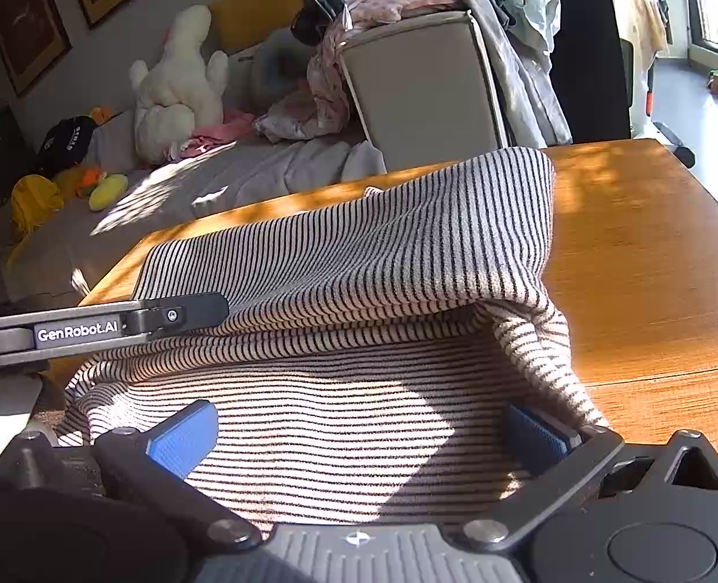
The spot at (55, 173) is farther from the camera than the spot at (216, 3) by 38 centimetres.
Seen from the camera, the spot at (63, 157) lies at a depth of 167 centimetres.
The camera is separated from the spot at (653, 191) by 25 centimetres.
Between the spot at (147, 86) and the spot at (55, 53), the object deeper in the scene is the spot at (55, 53).
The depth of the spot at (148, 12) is 147 centimetres.
